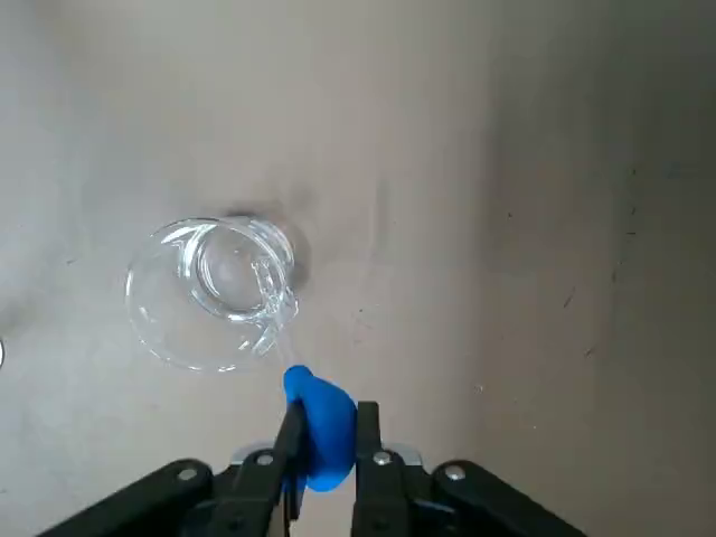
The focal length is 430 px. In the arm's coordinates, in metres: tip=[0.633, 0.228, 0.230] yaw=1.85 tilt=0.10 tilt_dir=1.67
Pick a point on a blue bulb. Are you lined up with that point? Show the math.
Blue bulb: at (322, 431)
Going straight down, the gripper lands at: (335, 422)
Gap right in the image ≈ -0.004 m
Gap up in the image ≈ 0.006 m (as if seen from straight overhead; perspective puts the point's pixel below the landing spot)
Image right, in the arm's axes = (cos(yaw), sin(yaw)) = (cos(1.85), sin(1.85)) = (-0.276, 0.961)
Image up, in the arm's axes = (-sin(yaw), cos(yaw)) = (-0.961, -0.276)
Move = gap right · image right + gap up · image up = -0.004 · (-0.276, 0.961) + 0.006 · (-0.961, -0.276) = (-0.005, -0.005) m
Target = tip + move = (0.633, 0.228) + (-0.005, -0.005) = (0.628, 0.223) m
Distance to move = √((-0.005)² + (-0.005)²) = 0.007 m
Lined up (within 0.02 m)? 0.007 < 0.02, so yes
